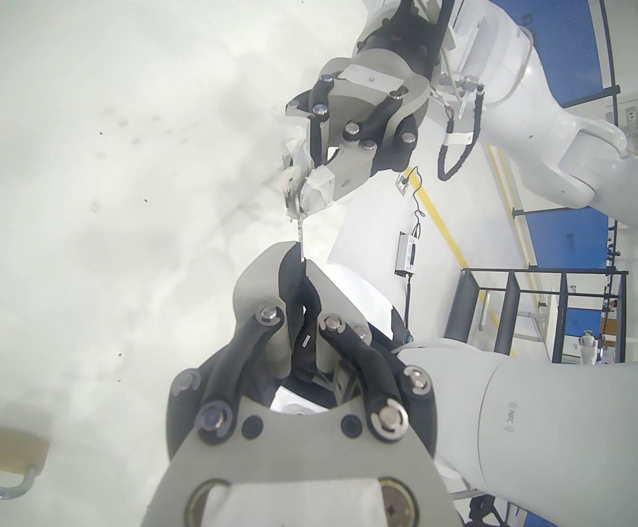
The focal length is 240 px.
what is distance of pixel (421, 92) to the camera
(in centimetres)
around 14.3cm

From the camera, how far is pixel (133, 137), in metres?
around 0.201m

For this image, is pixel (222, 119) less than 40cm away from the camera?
yes

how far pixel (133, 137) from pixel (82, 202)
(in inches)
around 2.8in

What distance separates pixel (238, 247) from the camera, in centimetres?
around 27.1cm

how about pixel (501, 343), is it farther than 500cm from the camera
no

